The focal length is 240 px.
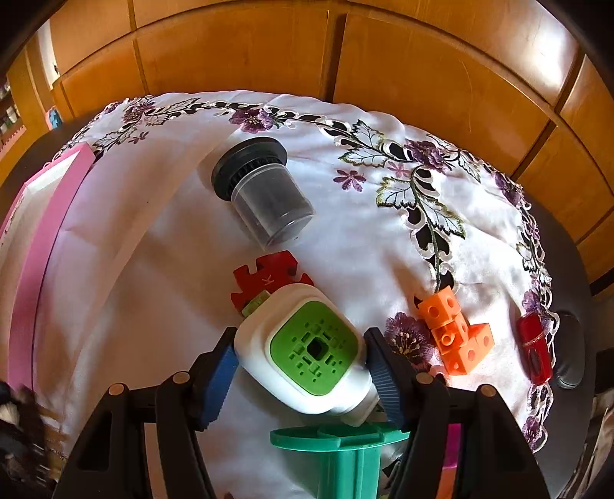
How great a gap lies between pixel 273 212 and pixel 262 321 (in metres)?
0.068

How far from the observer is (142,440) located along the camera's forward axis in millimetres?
53

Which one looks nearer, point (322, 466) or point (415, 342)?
point (322, 466)

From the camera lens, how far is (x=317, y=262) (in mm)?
156

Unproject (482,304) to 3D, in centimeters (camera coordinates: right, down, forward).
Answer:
(14.7, 3.0, 15.0)

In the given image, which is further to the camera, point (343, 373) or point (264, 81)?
point (264, 81)

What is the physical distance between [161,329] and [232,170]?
10.8 centimetres

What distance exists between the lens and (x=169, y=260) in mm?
145

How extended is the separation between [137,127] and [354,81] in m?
0.321

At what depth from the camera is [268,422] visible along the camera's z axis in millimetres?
109

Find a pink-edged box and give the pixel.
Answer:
[46,215]

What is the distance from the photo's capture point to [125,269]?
0.136 meters

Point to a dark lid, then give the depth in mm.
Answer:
(231, 167), 133 mm

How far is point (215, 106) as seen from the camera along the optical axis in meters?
0.241

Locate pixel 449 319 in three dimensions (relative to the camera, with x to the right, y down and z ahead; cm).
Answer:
(9.0, 3.1, 12.1)

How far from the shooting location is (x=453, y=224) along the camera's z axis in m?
0.183

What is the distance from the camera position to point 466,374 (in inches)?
4.33

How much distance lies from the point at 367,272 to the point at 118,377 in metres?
0.182

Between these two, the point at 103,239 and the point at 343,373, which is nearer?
the point at 343,373
